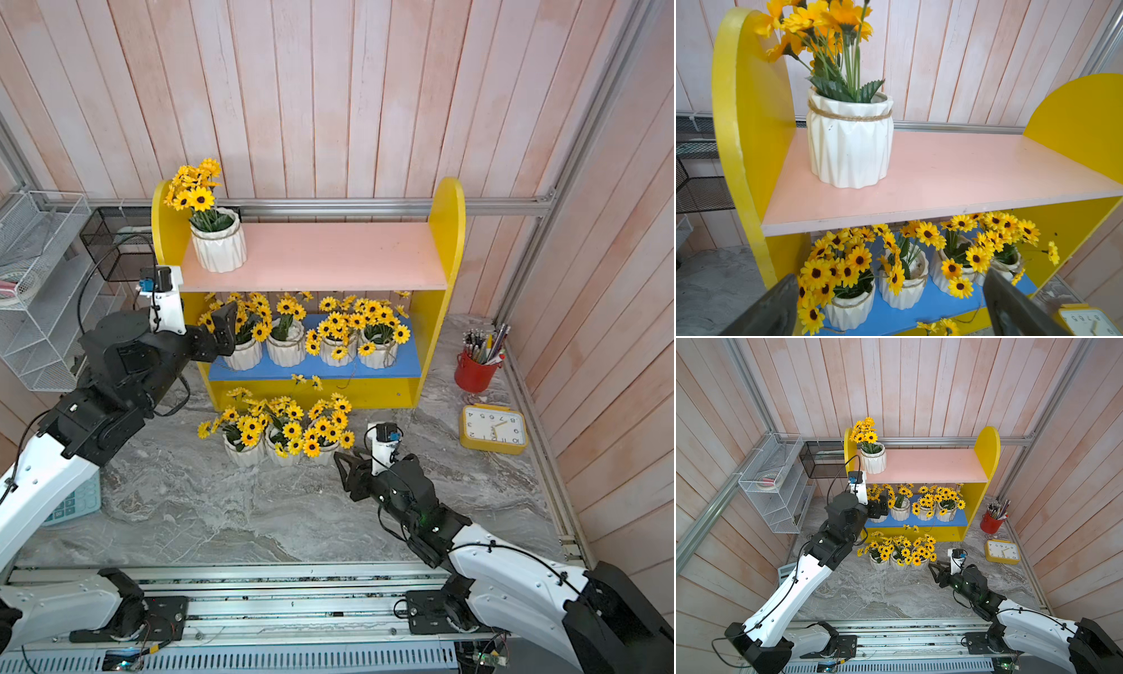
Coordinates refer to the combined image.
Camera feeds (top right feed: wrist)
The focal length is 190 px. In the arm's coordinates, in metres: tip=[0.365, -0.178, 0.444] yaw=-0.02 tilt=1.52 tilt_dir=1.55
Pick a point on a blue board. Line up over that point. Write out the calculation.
Blue board: pixel (932, 309)
Going straight down, the gripper lands at: (885, 307)
Error right in the picture ≈ 0.112 m
Error up in the picture ≈ 0.130 m
Picture right, in the arm's axes = (cos(yaw), sin(yaw)) = (cos(-0.02), sin(-0.02)) = (1.000, -0.020)
Picture up, in the arm's axes = (-sin(yaw), cos(yaw)) = (0.020, 1.000)
Move = error right × picture right + error up × picture up = 0.112 × (1.000, -0.020) + 0.130 × (0.020, 1.000) = (0.115, 0.128) m
New position = tip + move = (0.365, -0.178) + (0.115, 0.128) = (0.480, -0.050) m
Distance to move = √(0.115² + 0.128²) = 0.172 m
Lined up before the move (within 0.02 m)? 0.172 ≥ 0.02, so no
